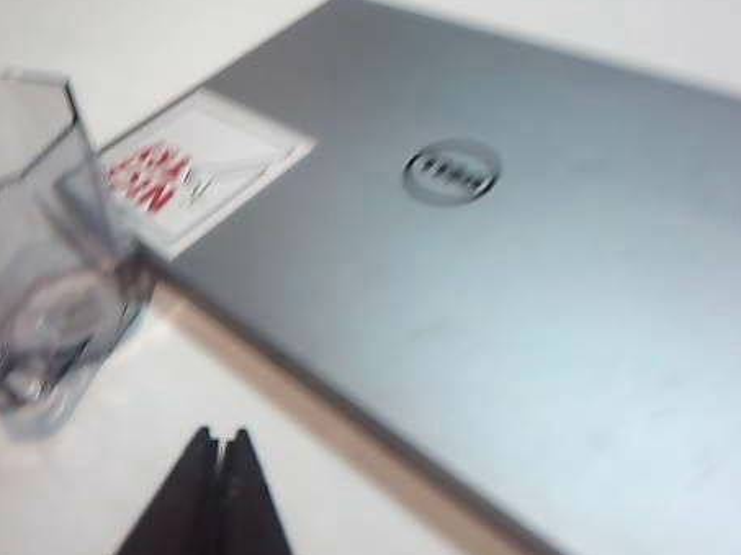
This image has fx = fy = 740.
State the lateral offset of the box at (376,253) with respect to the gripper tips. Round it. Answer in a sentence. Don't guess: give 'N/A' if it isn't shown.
N/A

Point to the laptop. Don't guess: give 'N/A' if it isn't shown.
(530,288)

